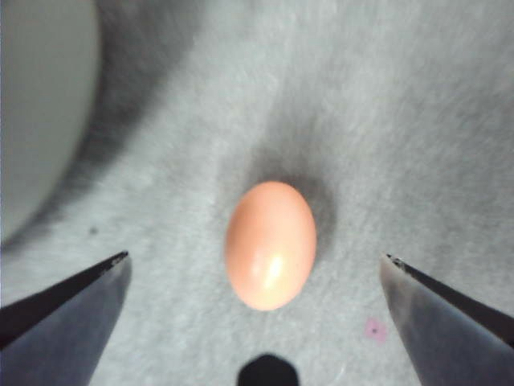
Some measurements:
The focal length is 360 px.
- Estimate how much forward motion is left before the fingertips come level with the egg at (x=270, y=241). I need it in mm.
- Approx. 24 mm
